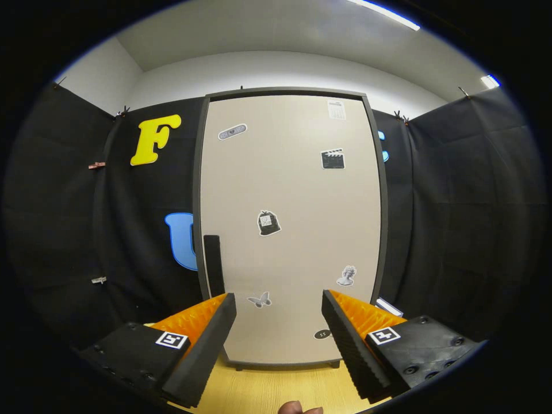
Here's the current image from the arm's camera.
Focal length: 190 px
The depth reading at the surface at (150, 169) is 0.721 m.
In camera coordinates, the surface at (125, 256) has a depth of 0.670 m.
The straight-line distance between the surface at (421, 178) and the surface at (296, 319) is 1.075 m.
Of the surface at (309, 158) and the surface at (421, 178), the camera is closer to the surface at (309, 158).
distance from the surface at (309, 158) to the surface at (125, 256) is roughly 0.943 m
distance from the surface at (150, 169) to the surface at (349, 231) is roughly 0.853 m
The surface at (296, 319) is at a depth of 0.326 m.
